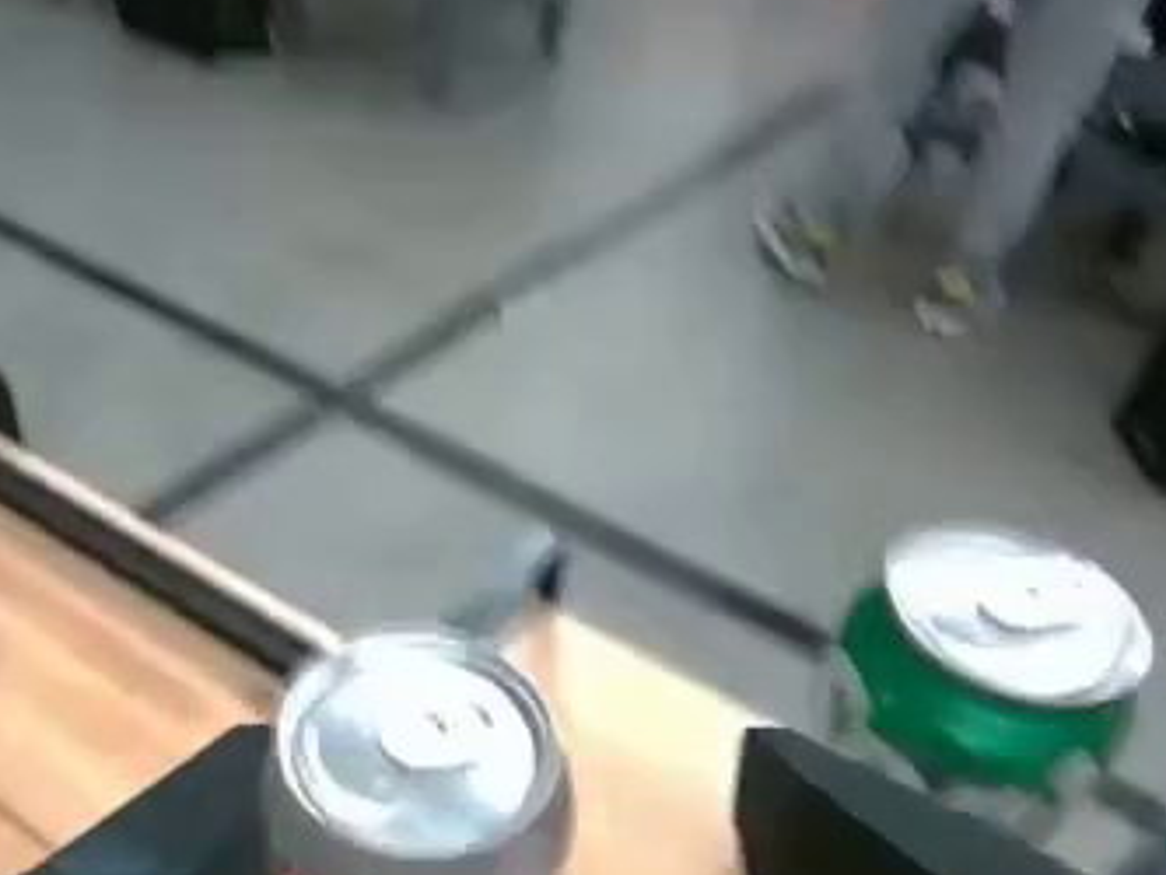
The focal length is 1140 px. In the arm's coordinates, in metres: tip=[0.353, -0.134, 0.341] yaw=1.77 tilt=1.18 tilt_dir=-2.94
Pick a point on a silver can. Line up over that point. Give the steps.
Silver can: pixel (421, 845)
Where the gripper would land: below the picture
Offset right in the picture ~ -0.011 m
Offset up in the picture ~ 0.049 m
Picture right, in the arm's axes = (cos(yaw), sin(yaw)) = (cos(1.77), sin(1.77)) = (-0.198, 0.980)
Picture up, in the arm's axes = (-sin(yaw), cos(yaw)) = (-0.980, -0.198)
Move = offset right * picture right + offset up * picture up = -0.011 * (-0.198, 0.980) + 0.049 * (-0.980, -0.198) = (-0.046, -0.020) m
Goal = tip + move = (0.353, -0.134) + (-0.046, -0.020) = (0.307, -0.154) m
Distance to move = sqrt((-0.046)**2 + (-0.020)**2) = 0.050 m
Already lined up (within 0.02 m)? 0.050 >= 0.02, so no
